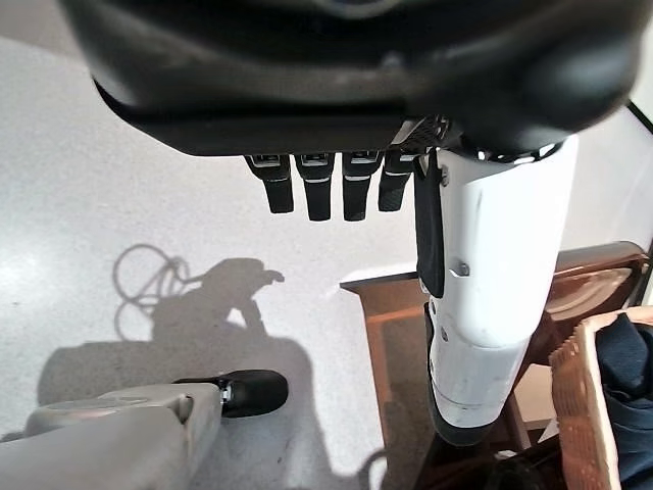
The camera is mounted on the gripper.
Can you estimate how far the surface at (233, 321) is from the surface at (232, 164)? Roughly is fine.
roughly 30 cm
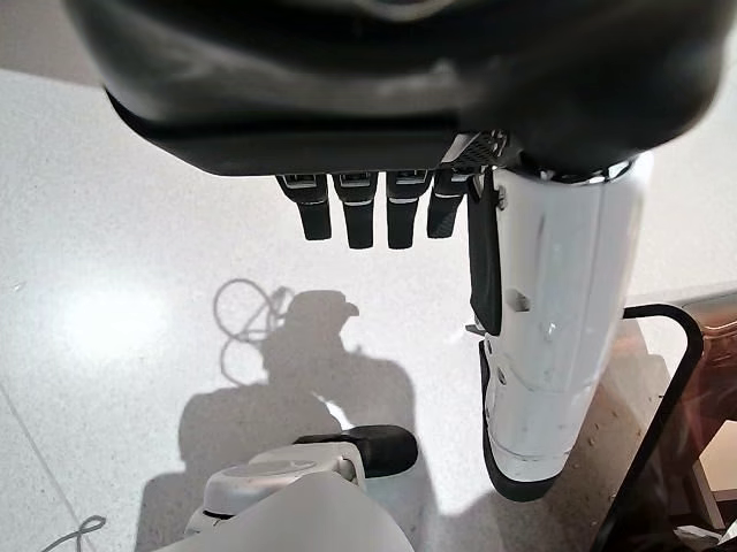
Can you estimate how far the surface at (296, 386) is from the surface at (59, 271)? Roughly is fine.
roughly 39 cm
